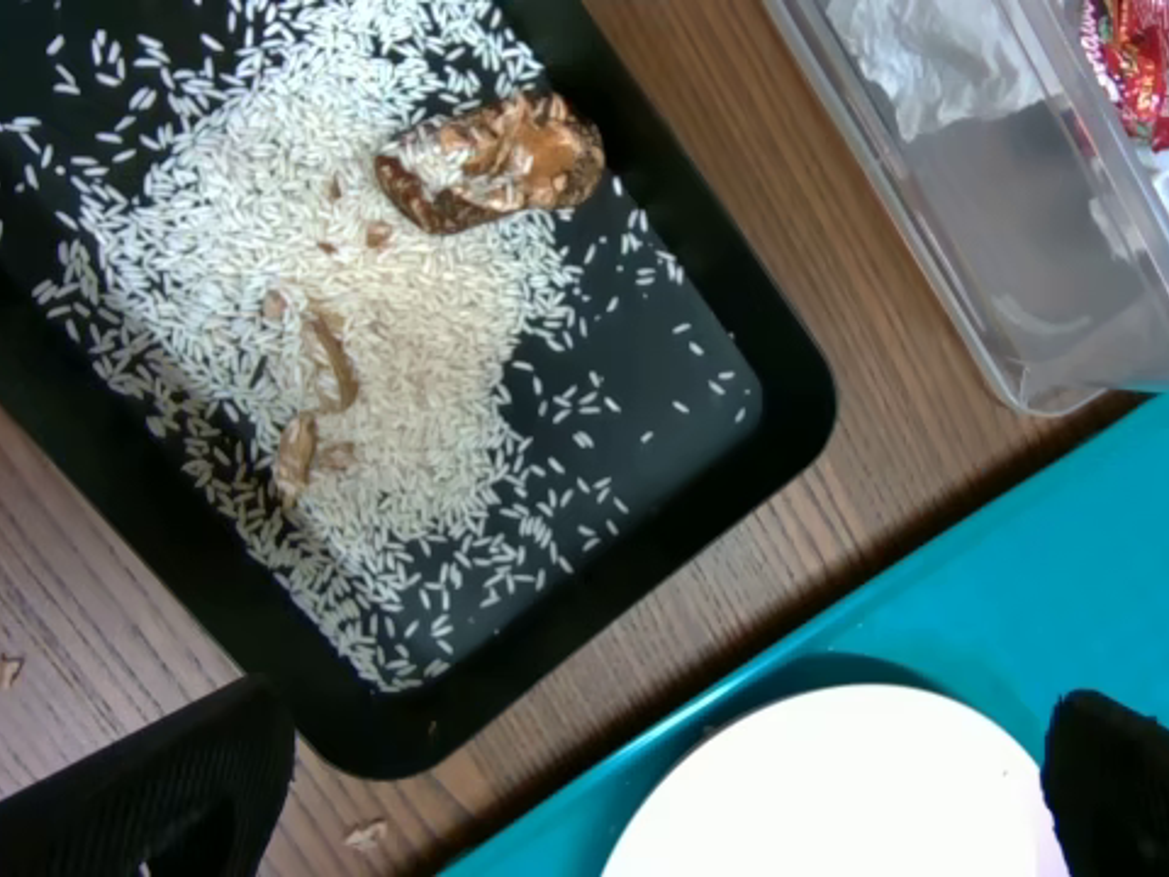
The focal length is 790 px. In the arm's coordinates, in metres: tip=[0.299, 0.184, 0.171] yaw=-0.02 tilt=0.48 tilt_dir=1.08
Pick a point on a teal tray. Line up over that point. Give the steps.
Teal tray: pixel (1138, 583)
Spot straight below the gripper: (550, 524)
Offset right in the picture: about 0.235 m
Offset up in the picture: about -0.028 m
Picture right, in the arm's axes = (cos(yaw), sin(yaw)) = (cos(-0.02), sin(-0.02)) = (1.000, -0.020)
Picture up, in the arm's axes = (-sin(yaw), cos(yaw)) = (0.020, 1.000)
Move = offset right * picture right + offset up * picture up = 0.235 * (1.000, -0.020) + (-0.028) * (0.020, 1.000) = (0.234, -0.033) m
New position = tip + move = (0.299, 0.184) + (0.234, -0.033) = (0.533, 0.151) m
Distance to move = sqrt(0.234^2 + (-0.033)^2) = 0.236 m
Lined up before moving (within 0.02 m)? 0.236 >= 0.02, so no
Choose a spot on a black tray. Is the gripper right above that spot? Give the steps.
Black tray: pixel (386, 734)
Spot straight below the gripper: (550, 524)
Offset right in the picture: about -0.051 m
Offset up in the picture: about -0.061 m
Picture right, in the arm's axes = (cos(yaw), sin(yaw)) = (cos(-0.02), sin(-0.02)) = (1.000, -0.020)
Picture up, in the arm's axes = (-sin(yaw), cos(yaw)) = (0.020, 1.000)
Move = offset right * picture right + offset up * picture up = -0.051 * (1.000, -0.020) + (-0.061) * (0.020, 1.000) = (-0.052, -0.060) m
New position = tip + move = (0.299, 0.184) + (-0.052, -0.060) = (0.247, 0.124) m
Distance to move = sqrt((-0.052)^2 + (-0.060)^2) = 0.079 m
Lined up (within 0.02 m)? 0.079 >= 0.02, so no
